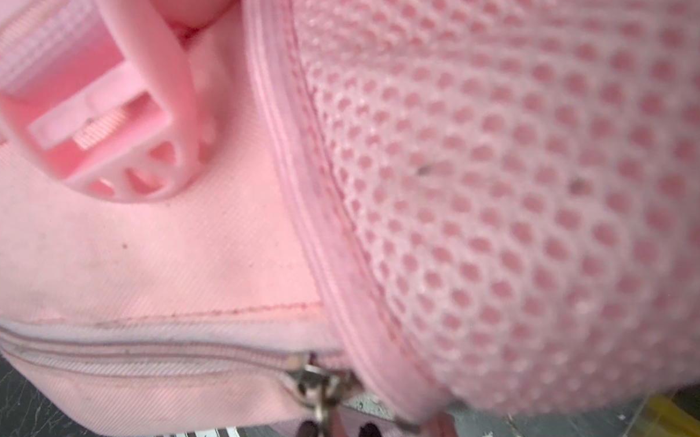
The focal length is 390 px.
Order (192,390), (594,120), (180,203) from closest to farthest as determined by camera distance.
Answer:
(594,120) < (180,203) < (192,390)

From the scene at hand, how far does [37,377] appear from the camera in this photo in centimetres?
11.7

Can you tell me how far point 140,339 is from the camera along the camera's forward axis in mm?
95

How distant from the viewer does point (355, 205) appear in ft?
0.193

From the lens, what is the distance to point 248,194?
0.075m

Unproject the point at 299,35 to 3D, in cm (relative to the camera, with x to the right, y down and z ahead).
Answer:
(-0.9, -2.9, 6.4)

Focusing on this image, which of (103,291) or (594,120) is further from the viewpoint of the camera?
(103,291)

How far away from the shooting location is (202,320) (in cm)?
8.7

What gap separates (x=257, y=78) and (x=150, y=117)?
1.9 centimetres

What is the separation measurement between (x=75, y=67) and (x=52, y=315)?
73mm

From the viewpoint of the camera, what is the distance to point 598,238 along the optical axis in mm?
48

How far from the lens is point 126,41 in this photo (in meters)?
0.059

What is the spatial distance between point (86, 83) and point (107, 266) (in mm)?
44

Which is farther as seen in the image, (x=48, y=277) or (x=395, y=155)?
(x=48, y=277)

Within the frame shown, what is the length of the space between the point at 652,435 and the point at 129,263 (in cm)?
22.5

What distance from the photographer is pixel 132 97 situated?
0.062m

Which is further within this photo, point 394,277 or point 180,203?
point 180,203

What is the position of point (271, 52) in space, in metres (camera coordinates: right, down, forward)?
(-0.013, -0.026, 0.065)

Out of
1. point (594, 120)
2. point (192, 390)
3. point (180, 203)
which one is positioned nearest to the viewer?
point (594, 120)

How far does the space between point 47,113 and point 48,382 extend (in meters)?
0.090

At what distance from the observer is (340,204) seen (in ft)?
0.196

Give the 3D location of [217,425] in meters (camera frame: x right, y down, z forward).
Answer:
(-0.036, 0.052, 0.104)

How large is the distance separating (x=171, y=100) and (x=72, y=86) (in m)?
0.020
